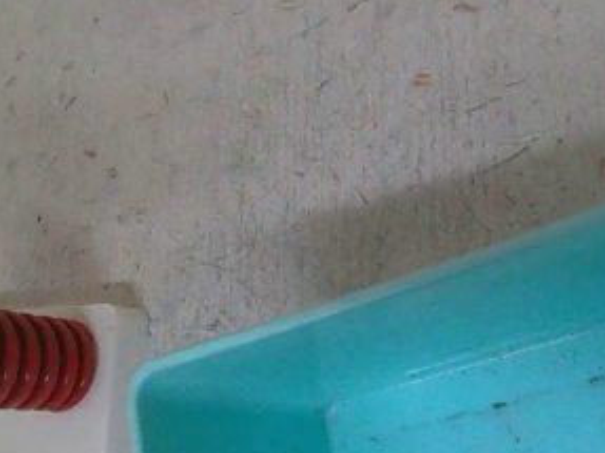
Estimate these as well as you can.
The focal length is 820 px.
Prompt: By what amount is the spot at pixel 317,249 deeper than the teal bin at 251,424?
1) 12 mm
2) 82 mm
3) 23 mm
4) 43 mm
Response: 4) 43 mm

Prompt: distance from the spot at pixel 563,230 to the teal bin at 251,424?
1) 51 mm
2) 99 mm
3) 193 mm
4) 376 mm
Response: 2) 99 mm

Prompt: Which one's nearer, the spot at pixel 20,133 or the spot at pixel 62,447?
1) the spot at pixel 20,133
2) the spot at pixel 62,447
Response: 2) the spot at pixel 62,447

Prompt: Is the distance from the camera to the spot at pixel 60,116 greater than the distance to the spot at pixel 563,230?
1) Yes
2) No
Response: 1) Yes

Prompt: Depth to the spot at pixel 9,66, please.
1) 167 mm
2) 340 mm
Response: 2) 340 mm

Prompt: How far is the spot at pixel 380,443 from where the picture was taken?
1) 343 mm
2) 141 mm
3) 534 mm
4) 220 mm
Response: 4) 220 mm

